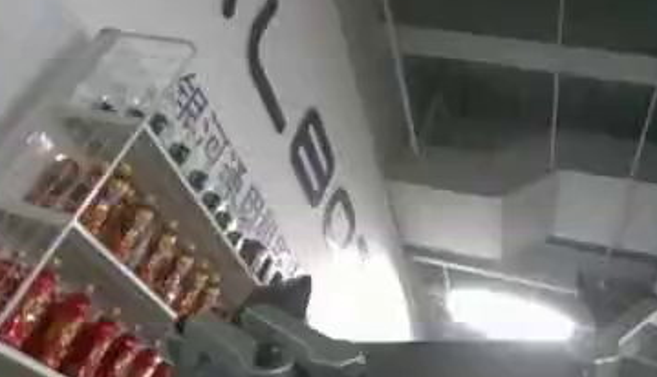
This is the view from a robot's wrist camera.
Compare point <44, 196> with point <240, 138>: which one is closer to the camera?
point <44, 196>
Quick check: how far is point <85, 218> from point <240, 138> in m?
1.43 m
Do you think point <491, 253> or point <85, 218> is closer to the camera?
point <85, 218>
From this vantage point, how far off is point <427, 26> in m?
4.14 m
